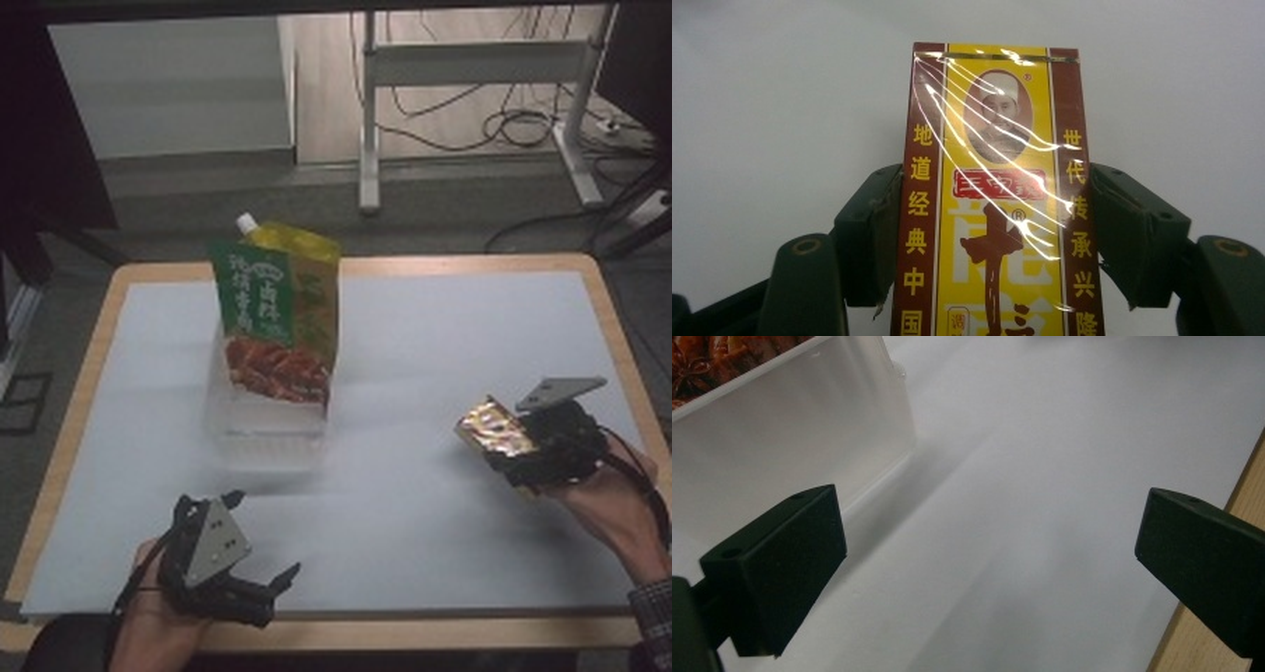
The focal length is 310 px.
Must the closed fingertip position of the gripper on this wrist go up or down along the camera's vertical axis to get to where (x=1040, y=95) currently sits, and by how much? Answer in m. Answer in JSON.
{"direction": "up", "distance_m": 0.030}

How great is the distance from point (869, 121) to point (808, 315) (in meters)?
0.135

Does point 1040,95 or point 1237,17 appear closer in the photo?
point 1040,95

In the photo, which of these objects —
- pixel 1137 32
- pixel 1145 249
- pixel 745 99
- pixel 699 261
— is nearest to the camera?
pixel 1145 249

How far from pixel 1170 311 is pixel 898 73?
0.604 feet

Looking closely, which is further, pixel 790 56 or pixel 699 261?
pixel 790 56

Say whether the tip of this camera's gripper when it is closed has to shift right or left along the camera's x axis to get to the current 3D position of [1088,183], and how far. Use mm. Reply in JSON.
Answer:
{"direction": "right", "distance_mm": 27}

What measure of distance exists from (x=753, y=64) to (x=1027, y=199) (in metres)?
0.185

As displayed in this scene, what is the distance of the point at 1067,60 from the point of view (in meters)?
0.105

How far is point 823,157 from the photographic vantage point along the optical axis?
0.160m

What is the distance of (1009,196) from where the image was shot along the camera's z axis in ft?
0.291

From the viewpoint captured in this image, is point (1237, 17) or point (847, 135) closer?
point (847, 135)

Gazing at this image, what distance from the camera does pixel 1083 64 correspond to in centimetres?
19.0

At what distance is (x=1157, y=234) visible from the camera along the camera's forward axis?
0.216 ft

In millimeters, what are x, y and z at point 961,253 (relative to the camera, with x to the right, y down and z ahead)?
(-2, 23, 84)

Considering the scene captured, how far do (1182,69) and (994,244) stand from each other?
187 mm

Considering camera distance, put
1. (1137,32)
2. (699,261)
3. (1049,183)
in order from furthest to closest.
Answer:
(1137,32)
(699,261)
(1049,183)

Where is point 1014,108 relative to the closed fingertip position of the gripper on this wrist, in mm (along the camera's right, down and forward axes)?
(6, -25, -15)

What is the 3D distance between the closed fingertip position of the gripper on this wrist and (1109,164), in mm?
88

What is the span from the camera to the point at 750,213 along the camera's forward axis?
148mm

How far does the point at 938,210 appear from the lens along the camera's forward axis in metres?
0.087

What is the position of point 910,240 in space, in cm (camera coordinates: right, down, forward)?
(-1.6, 2.0, 8.5)

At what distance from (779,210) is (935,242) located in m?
0.106

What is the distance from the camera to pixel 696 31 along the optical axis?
0.611 ft

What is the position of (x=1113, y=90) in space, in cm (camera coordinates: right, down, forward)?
(8.8, -4.7, 18.4)

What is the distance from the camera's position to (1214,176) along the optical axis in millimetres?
166

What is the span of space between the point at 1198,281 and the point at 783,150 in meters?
0.178
